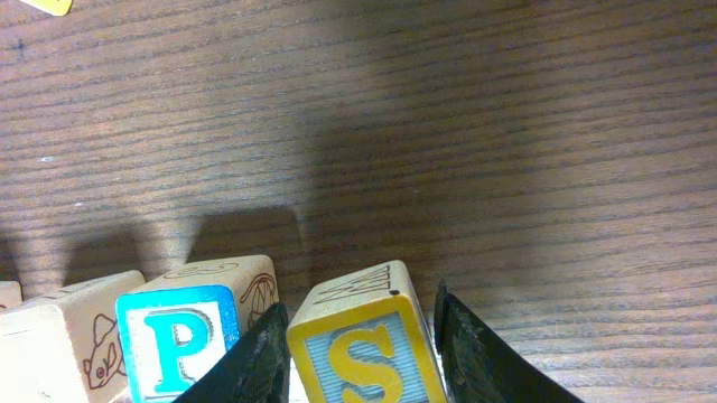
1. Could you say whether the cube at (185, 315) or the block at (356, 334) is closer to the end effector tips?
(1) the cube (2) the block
2
